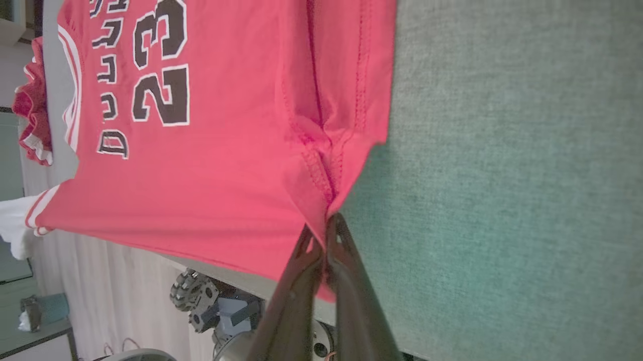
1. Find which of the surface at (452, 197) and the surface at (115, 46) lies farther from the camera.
The surface at (115, 46)
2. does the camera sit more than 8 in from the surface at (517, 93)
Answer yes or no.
No
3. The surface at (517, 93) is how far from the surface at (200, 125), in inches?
7.7 in
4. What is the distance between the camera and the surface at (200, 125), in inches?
7.5 in
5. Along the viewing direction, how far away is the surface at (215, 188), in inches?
7.4 in
